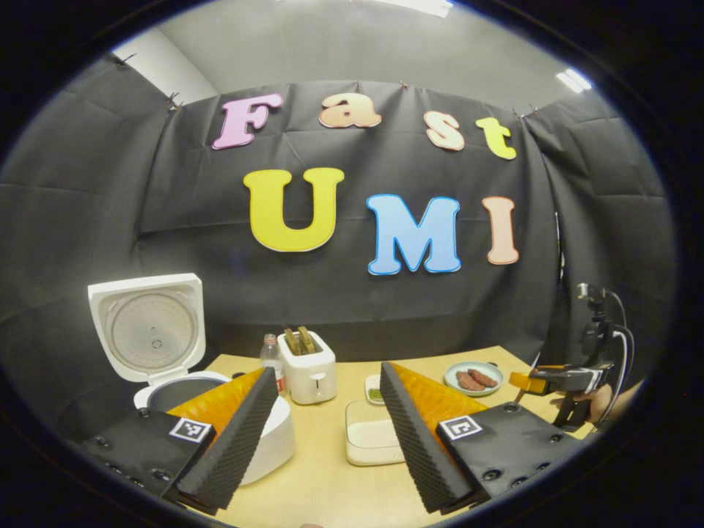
Tell me the distance from the viewpoint to the rice cooker @ (180, 395). Report lengths in inches. Say it as you would aloud.
Fourteen inches

Which is nearer to us in this shot, pixel (461, 298) or pixel (204, 218)?
Pixel (204, 218)

Camera distance of pixel (155, 224)? Report lengths in inches. Say it as you would aloud.
Twenty-eight inches

Need depth of pixel (300, 343) from the camera. Report lengths in inches. Say it as you would aloud.
Twenty-six inches

So how far away from us is pixel (484, 300) in this picture? Report lengths in inches. Say it as you would aloud.
Thirty-six inches

Any idea how far the rice cooker @ (180, 395) is from pixel (383, 325)? Report lengths in inches. Say it as you would aloud.
Twenty-nine inches

Depth to pixel (444, 161), please. Report lengths in inches. Say it as you would aloud.
Thirty-three inches

